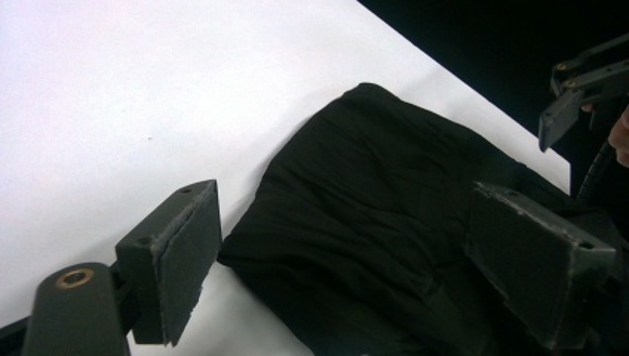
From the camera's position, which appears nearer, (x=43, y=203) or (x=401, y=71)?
(x=43, y=203)

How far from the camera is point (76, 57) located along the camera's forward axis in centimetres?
16.1

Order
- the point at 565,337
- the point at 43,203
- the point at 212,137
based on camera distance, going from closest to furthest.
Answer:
the point at 565,337 < the point at 43,203 < the point at 212,137

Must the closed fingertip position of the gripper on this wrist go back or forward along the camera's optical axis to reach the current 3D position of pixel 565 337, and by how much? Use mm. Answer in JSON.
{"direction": "back", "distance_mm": 46}

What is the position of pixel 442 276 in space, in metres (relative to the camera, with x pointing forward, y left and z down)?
(0.177, -0.071, 0.054)

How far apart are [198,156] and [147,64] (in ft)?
0.229

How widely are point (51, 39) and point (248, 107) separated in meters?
0.103

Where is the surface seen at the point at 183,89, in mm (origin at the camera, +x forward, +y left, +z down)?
(182, 74, -50)

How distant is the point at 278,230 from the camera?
0.146 m

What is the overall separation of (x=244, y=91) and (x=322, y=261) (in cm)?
12.2

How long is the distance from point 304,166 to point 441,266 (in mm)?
96

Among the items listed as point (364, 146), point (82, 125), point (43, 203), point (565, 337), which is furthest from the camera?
point (364, 146)

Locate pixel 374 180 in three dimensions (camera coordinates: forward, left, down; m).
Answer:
(0.206, -0.038, 0.001)

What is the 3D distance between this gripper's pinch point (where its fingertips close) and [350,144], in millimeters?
110

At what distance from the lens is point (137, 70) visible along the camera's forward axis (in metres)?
0.175

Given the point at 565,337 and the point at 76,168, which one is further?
the point at 76,168

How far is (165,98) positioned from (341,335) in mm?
146

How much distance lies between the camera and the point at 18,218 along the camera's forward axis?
10.8 cm

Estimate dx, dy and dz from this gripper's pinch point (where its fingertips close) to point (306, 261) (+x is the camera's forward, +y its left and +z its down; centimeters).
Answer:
(2.8, 1.3, 2.9)

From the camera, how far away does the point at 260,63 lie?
235 mm

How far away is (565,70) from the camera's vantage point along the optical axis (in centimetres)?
23.9

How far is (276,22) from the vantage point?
290 millimetres

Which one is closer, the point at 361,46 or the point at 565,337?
the point at 565,337

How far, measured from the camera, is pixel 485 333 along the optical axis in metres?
0.165

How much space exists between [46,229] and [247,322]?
0.077m

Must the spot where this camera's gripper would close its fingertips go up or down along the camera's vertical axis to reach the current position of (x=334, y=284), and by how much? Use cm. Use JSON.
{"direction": "down", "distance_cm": 4.0}

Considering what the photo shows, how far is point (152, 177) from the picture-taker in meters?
0.139
